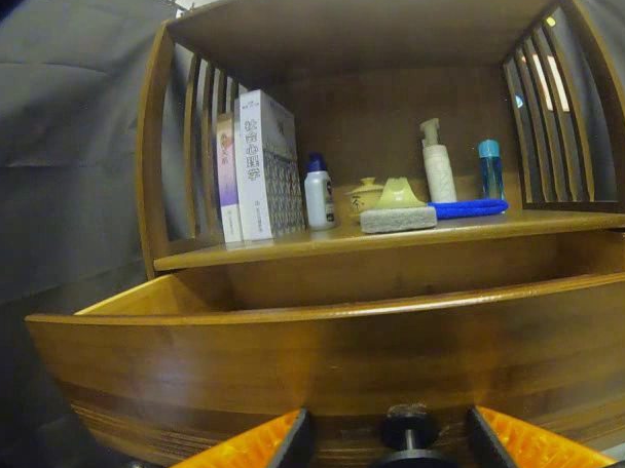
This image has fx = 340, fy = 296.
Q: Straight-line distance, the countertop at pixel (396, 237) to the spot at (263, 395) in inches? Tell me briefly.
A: Around 7.8 inches.
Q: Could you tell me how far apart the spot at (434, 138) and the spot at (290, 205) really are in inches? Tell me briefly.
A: ~10.9 inches
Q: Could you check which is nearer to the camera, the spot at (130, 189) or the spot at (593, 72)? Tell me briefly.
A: That would be the spot at (593, 72).
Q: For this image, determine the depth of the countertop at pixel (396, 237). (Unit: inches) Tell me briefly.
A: I'd estimate 11.4 inches.
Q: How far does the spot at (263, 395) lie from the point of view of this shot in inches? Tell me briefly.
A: Around 5.5 inches.
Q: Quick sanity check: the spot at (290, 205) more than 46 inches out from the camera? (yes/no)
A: No.
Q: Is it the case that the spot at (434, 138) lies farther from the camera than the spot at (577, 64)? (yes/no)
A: No.
